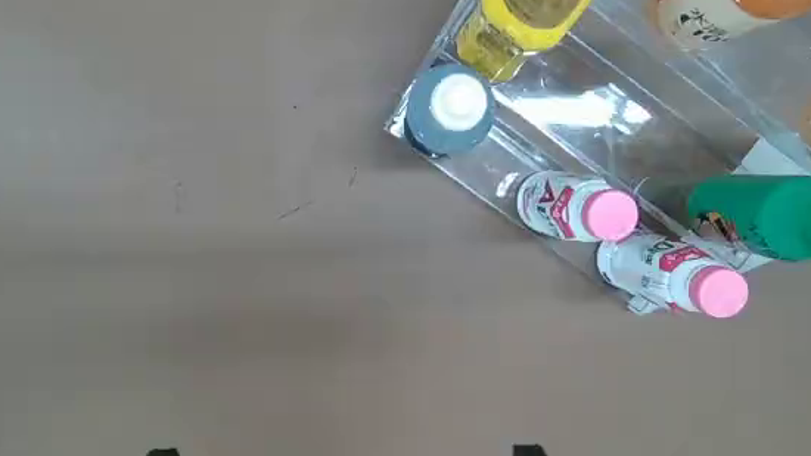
Operator: Suppose you tipped the photo onto its side so its top edge faced right. Which of the cap at <717, 288> or the green bottle at <776, 217> would sit nearer the right edge?
(A) the green bottle
(B) the cap
Robot: A
Operator: If this photo were turned upside down, which would then appear higher in it: the green bottle at <776, 217> or the cap at <717, 288>?
(A) the green bottle
(B) the cap
Robot: B
